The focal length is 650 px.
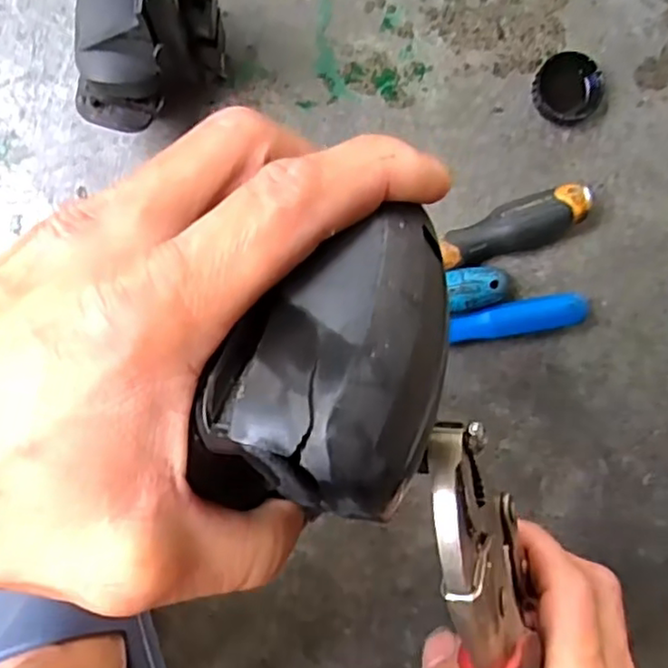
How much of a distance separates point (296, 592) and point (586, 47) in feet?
1.394

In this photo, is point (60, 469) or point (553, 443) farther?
point (553, 443)

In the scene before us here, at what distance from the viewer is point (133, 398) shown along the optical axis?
0.133m

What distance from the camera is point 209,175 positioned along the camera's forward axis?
15.5 centimetres

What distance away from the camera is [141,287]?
0.424ft

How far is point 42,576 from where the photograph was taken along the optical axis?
139mm

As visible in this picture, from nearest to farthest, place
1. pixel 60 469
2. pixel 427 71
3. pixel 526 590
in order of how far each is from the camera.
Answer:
1. pixel 60 469
2. pixel 526 590
3. pixel 427 71

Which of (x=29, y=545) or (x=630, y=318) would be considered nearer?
(x=29, y=545)

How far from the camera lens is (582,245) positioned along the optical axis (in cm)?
45.3

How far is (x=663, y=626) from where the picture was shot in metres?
0.473

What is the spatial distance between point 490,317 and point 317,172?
31.0cm

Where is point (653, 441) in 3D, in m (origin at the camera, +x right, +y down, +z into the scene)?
(0.225, 0.076, 0.459)

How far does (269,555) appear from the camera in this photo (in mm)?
160

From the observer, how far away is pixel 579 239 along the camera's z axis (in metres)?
0.453

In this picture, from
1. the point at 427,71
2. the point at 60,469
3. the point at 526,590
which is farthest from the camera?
the point at 427,71

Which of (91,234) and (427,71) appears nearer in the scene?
(91,234)

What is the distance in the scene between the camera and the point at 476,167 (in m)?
0.447

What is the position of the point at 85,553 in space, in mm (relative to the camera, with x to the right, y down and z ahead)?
(-53, 46, 138)

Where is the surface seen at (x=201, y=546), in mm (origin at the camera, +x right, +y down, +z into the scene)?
(-30, 49, 149)

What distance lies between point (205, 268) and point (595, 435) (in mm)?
396

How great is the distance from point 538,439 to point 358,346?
1.174ft

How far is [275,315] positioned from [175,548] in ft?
0.185

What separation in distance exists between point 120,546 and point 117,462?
0.018 meters
